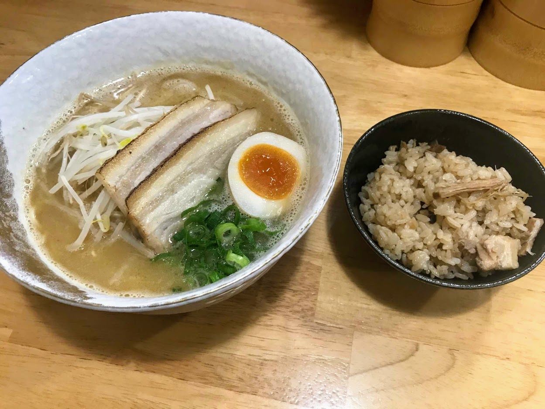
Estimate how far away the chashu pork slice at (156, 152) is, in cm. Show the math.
Opposite edges: (114, 202), (225, 101)
Real size ≈ 8.4 cm
Size in pixels = √((225 - 114)² + (202 - 101)²) = 150 px
Focal length ≈ 490 px
Depth = focal length × real size / size in pixels = 490 × 8.4 / 150 = 27.4 cm
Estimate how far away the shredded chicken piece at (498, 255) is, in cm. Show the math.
Opposite edges: (476, 247), (520, 247)
Real size ≈ 2.4 cm
Size in pixels = 520 - 476 = 44 px
Depth = focal length × real size / size in pixels = 490 × 2.4 / 44 = 26.7 cm
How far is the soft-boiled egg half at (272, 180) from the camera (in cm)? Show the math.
Opposite edges: (267, 131), (267, 219)
Real size ≈ 4.9 cm
Size in pixels = 219 - 131 = 88 px
Depth = focal length × real size / size in pixels = 490 × 4.9 / 88 = 27.3 cm
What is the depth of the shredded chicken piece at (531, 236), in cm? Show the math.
Opposite edges: (536, 217), (522, 255)
Real size ≈ 2.3 cm
Size in pixels = √((536 - 522)² + (255 - 217)²) = 40 px
Depth = focal length × real size / size in pixels = 490 × 2.3 / 40 = 28.2 cm
